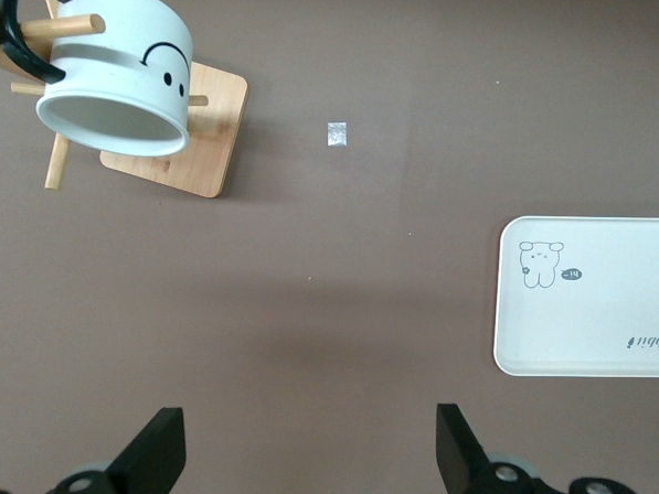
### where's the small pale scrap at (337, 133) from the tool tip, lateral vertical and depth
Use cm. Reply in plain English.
0.6 centimetres right, 18.3 centimetres up and 40.8 centimetres forward to reach the small pale scrap at (337, 133).

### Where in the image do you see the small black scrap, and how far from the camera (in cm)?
There isn't a small black scrap in this view.

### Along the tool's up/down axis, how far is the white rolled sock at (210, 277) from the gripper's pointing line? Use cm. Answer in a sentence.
The camera can't see the white rolled sock from here.

